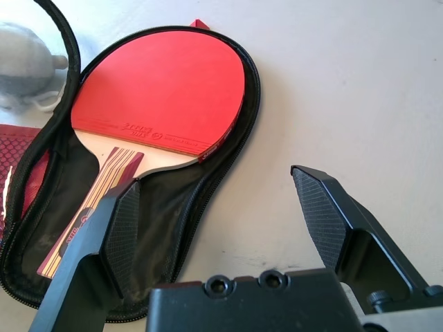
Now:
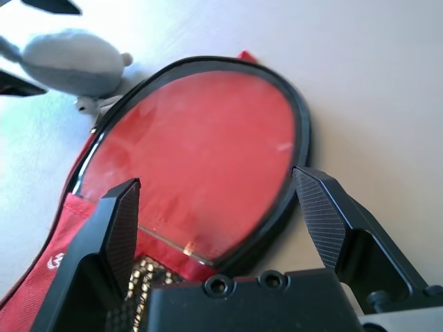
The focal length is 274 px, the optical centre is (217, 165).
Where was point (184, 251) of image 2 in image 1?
hidden
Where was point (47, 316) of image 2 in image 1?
on the gripper
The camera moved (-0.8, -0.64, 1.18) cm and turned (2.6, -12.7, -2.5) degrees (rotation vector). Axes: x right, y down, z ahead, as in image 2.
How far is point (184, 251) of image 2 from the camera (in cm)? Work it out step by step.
Same point in image 1: hidden, so can't triangulate
Depth ≈ 16.9 cm
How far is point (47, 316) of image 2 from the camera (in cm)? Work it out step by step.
Same point in image 1: it moves with the camera, so can't triangulate
Depth ≈ 6.2 cm
